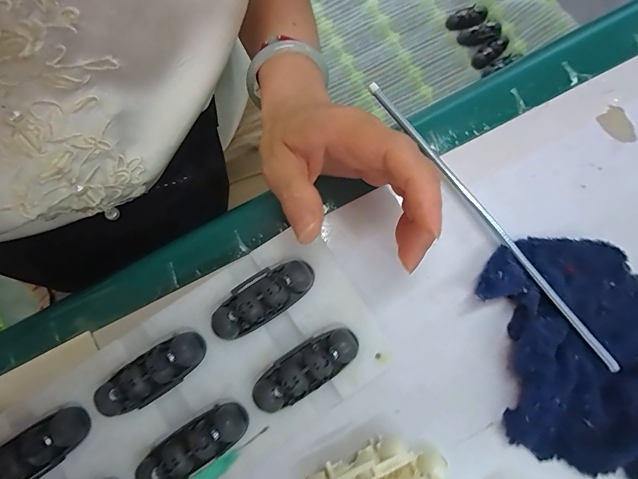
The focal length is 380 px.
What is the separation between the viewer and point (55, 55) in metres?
0.201

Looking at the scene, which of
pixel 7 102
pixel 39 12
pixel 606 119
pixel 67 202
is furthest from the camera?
pixel 606 119

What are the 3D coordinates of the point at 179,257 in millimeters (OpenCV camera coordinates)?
(-90, 12, 246)

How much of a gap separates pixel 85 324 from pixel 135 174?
0.333ft

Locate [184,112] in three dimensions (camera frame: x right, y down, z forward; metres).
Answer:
(-0.091, -0.086, 0.259)

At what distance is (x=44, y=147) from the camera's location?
0.714ft

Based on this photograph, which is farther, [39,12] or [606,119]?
[606,119]

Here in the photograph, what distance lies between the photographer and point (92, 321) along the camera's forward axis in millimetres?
238

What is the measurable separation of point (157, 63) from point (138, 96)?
23mm

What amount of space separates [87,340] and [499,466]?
0.257m

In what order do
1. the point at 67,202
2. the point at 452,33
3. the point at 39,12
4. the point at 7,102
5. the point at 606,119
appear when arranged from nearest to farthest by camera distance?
the point at 39,12 < the point at 7,102 < the point at 67,202 < the point at 606,119 < the point at 452,33

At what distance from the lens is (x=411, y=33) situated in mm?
568

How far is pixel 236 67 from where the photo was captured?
38.4cm

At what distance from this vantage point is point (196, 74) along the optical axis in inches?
9.85

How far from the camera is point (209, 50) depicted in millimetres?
245

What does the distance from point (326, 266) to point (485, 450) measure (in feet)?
0.468

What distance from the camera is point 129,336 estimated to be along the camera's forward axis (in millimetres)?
218

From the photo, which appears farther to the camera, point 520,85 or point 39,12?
point 520,85

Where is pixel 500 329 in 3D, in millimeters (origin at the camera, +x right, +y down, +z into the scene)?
(111, 55, 235)

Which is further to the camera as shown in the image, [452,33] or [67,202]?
[452,33]

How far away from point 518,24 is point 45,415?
0.709 metres

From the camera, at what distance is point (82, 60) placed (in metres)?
0.211
